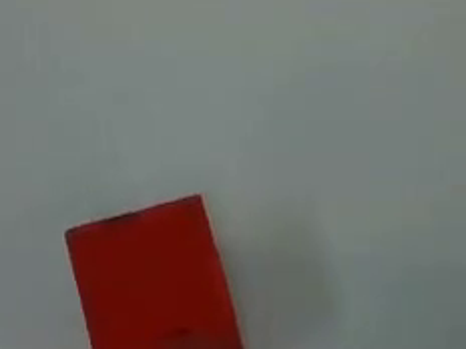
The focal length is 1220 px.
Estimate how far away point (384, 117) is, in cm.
48.3
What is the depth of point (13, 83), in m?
0.492
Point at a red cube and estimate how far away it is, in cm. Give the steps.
Position in the image: (147, 265)
Opposite edges: (85, 315), (223, 278)
Size in pixels = sqrt((223 - 85)^2 + (315 - 278)^2) = 143 px
True size ≈ 4.7 cm
Depth = focal length * true size / size in pixels = 1220 * 4.7 / 143 = 40.1 cm
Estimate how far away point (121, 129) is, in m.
0.484
